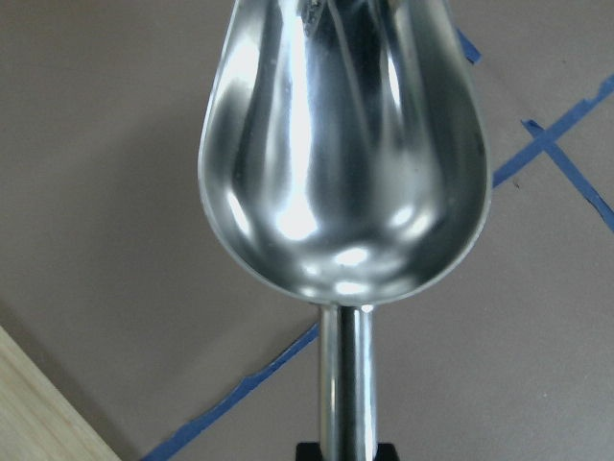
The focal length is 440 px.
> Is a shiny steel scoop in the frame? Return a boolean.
true
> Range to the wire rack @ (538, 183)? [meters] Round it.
wire rack not visible
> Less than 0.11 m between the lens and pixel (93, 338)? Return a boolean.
false
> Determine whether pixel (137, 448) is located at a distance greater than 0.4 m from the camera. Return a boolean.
false
